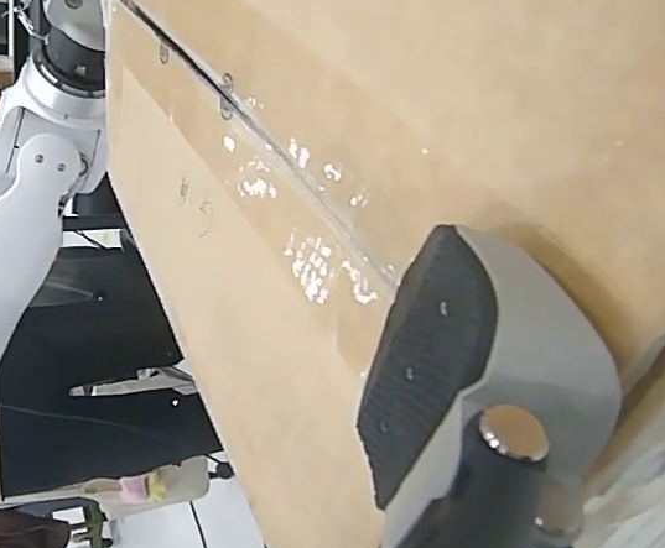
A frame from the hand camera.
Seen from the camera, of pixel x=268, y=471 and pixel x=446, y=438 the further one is pixel x=268, y=471.
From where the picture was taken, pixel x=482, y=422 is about 8.2 cm away.
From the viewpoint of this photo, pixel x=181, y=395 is 100.3 cm away.
